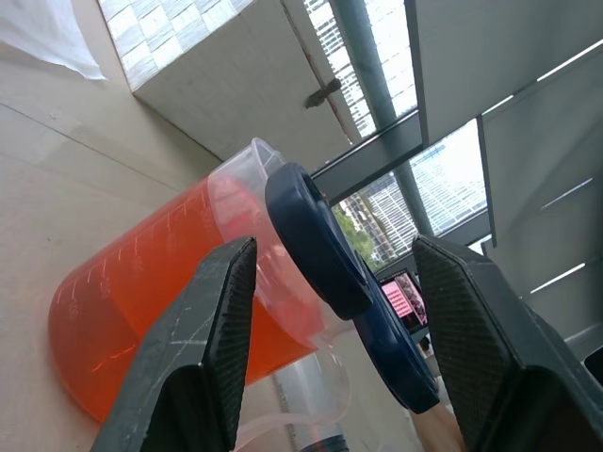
### Which is further off, the surface at (31, 160) or the surface at (208, 293)?
[1] the surface at (31, 160)
[2] the surface at (208, 293)
1

### closer to camera: the surface at (336, 123) or the surface at (132, 256)?
[1] the surface at (336, 123)
[2] the surface at (132, 256)
2

### Quick check: how far is the surface at (191, 195) from the surface at (156, 105)?
[1] 264 millimetres
[2] 169 millimetres
[3] 410 millimetres
1

### Could you check which is nearer to the camera, the surface at (156, 105) or the surface at (191, 195)?
[1] the surface at (191, 195)
[2] the surface at (156, 105)
1

### What's the 3D distance the surface at (31, 160) to the surface at (208, 293)?
[1] 169 millimetres
[2] 91 millimetres
1

### Give an estimate of the distance between the surface at (336, 123) and the surface at (118, 278).
[1] 408 millimetres
[2] 186 millimetres
1

### Distance of the surface at (118, 278) from the lens?
[1] 85 millimetres
[2] 360 millimetres
[3] 223 millimetres
[4] 138 millimetres
4

